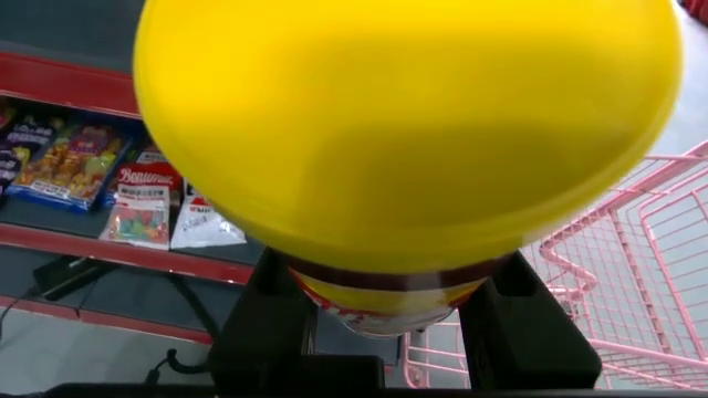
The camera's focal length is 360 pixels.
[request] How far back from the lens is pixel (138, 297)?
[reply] Maybe 100.3 centimetres.
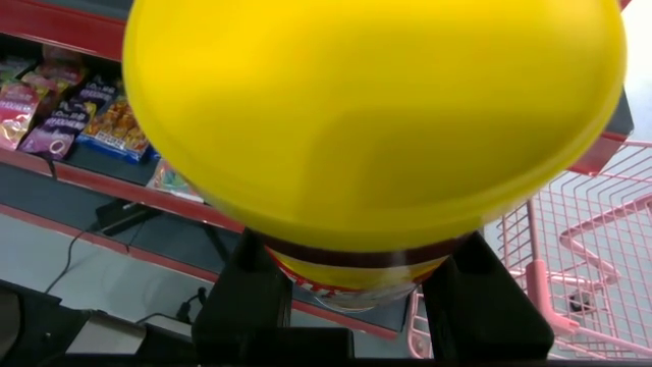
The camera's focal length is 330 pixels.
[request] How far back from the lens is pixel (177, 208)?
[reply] Maybe 70.7 centimetres.
